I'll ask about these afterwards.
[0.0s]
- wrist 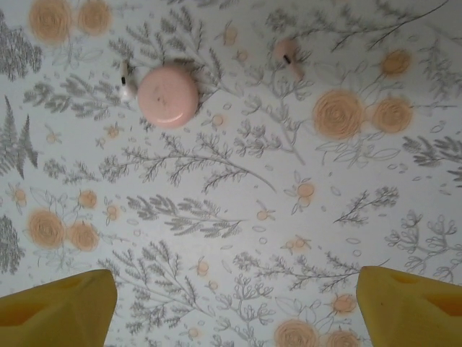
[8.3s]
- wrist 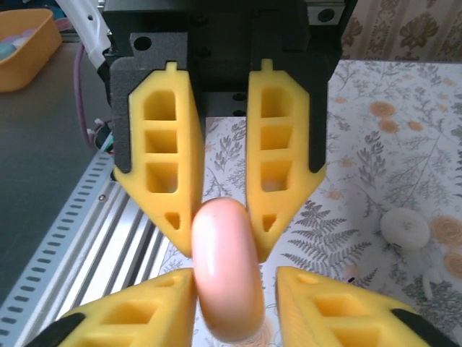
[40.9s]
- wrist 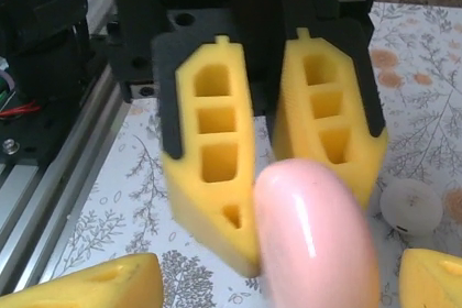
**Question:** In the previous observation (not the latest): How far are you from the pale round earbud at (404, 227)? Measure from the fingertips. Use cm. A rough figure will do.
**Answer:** 28 cm.

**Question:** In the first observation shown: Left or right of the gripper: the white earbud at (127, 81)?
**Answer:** Left.

